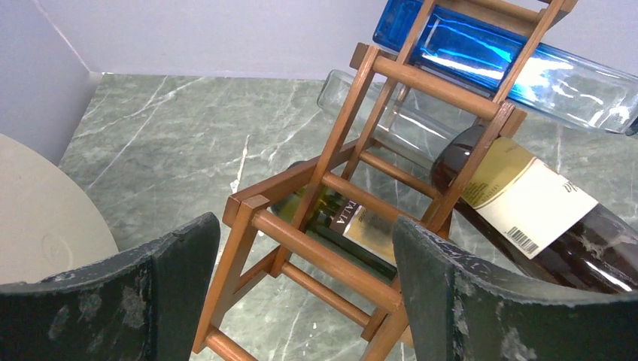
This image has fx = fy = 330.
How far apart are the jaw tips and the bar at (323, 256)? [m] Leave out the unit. 0.043
